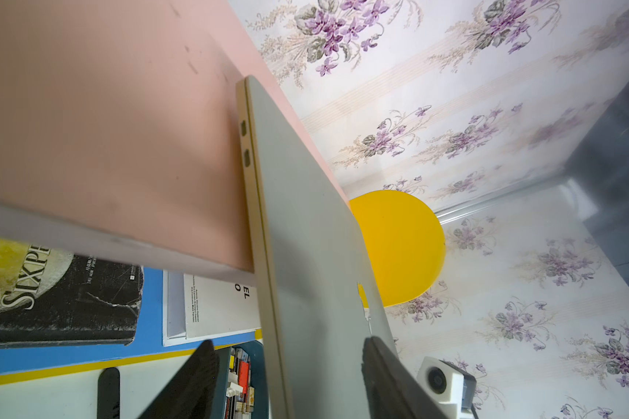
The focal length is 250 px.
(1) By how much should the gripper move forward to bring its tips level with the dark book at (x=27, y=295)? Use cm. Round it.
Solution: Still 10 centimetres.
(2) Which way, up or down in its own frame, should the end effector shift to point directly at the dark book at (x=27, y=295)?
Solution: In the end effector's frame, pointing straight at the dark book at (x=27, y=295) requires the gripper to move down.
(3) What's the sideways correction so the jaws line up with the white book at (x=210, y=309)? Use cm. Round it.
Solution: 12 centimetres to the left to line up with the white book at (x=210, y=309).
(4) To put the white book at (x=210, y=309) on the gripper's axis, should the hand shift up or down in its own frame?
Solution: To aim directly at the white book at (x=210, y=309), the end effector must shift, in its own frame, down.
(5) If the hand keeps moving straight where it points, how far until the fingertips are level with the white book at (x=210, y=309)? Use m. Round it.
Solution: Looks like 0.20 metres.
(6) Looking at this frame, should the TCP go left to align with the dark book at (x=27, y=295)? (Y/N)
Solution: Y.
